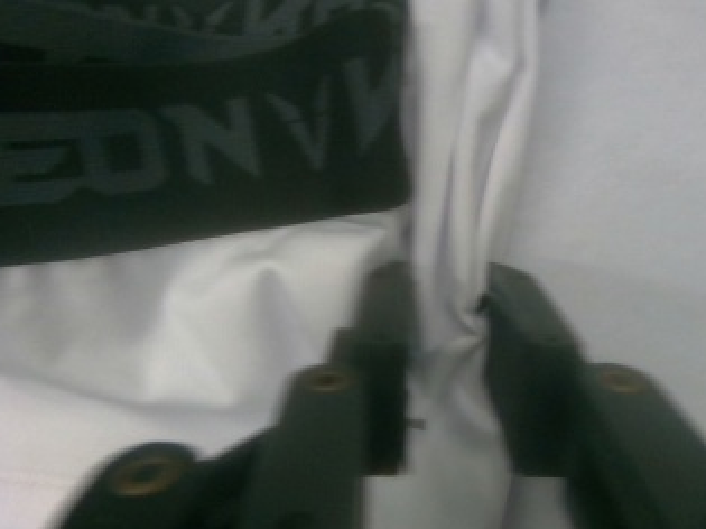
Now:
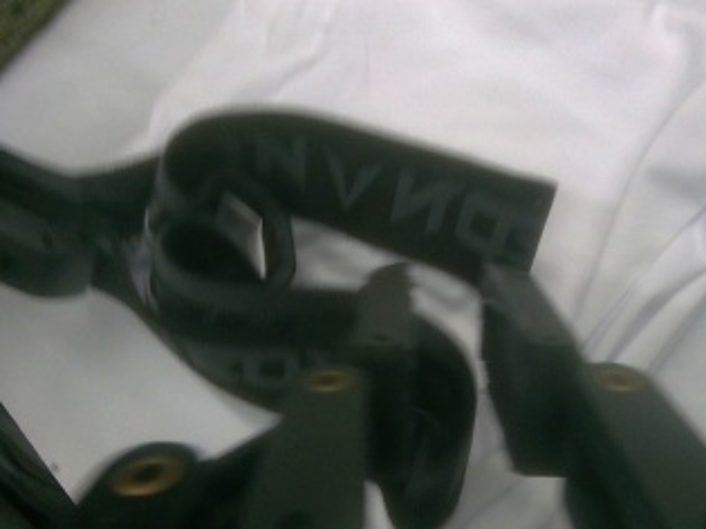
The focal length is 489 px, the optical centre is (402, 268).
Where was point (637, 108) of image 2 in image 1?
out of view
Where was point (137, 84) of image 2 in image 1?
out of view
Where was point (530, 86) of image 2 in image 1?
out of view
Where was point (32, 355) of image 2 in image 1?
out of view
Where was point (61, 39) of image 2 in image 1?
out of view
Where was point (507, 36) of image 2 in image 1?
out of view
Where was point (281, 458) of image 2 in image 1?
on the gripper
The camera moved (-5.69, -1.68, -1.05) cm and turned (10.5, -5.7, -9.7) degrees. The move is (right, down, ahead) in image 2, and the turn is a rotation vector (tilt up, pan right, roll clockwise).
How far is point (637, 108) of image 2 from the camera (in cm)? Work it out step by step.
Same point in image 1: out of view, so can't triangulate
Estimated depth: about 16.1 cm
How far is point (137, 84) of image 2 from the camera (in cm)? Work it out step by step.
Same point in image 1: out of view, so can't triangulate
Estimated depth: about 22.8 cm
